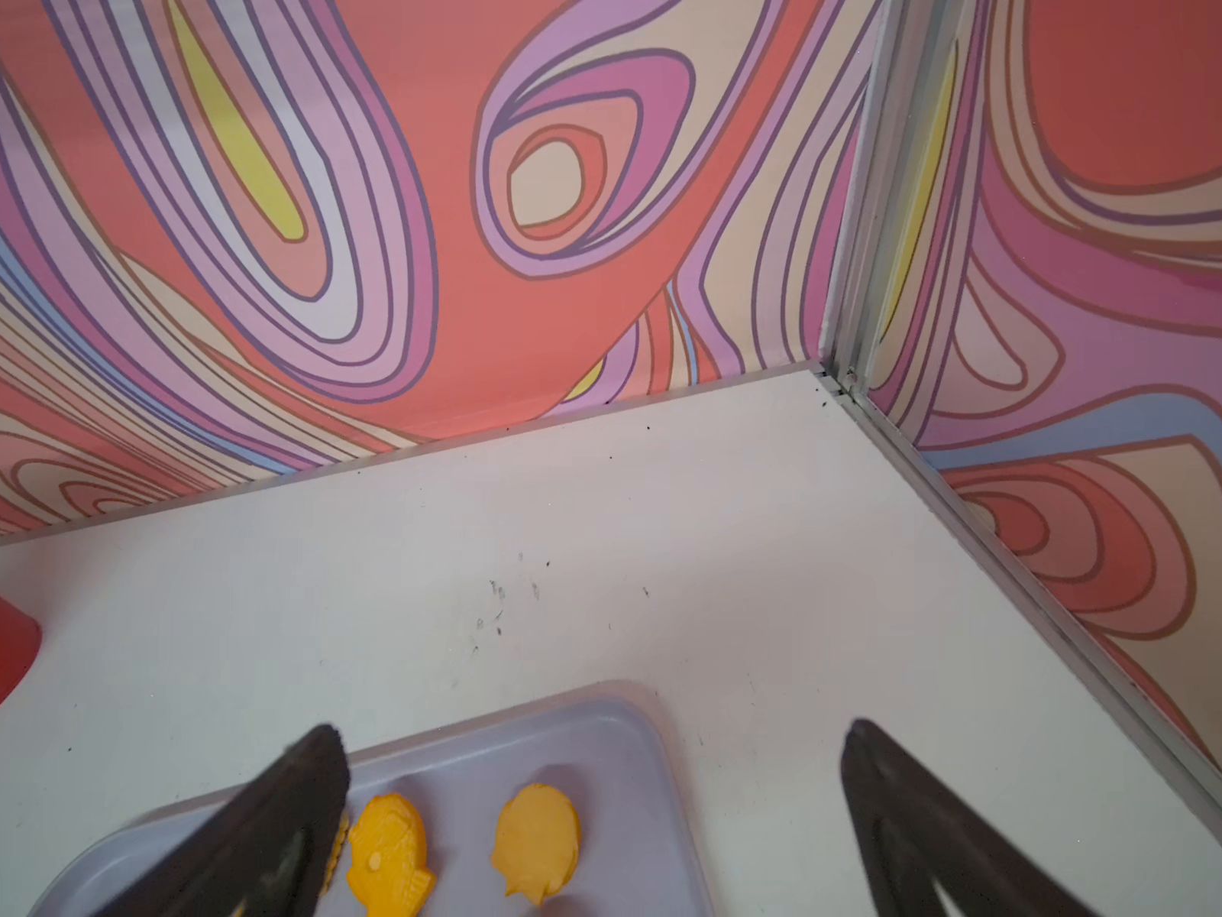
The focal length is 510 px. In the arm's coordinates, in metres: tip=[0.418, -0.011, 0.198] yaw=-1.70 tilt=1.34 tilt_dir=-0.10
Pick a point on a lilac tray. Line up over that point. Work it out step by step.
Lilac tray: at (583, 746)
Spot straight below the gripper: below the picture
Gap right in the picture ~ -0.031 m
Gap up in the picture ~ 0.080 m
Picture right, in the arm's axes = (cos(yaw), sin(yaw)) = (cos(-1.70), sin(-1.70)) = (-0.129, -0.992)
Picture up, in the arm's axes = (-sin(yaw), cos(yaw)) = (0.992, -0.129)
Move = gap right * picture right + gap up * picture up = -0.031 * (-0.129, -0.992) + 0.080 * (0.992, -0.129) = (0.083, 0.020) m
Target = tip + move = (0.418, -0.011) + (0.083, 0.020) = (0.501, 0.009) m
Distance to move = sqrt(0.083**2 + 0.020**2) = 0.085 m
Lined up before the move (within 0.02 m)? 0.085 >= 0.02, so no
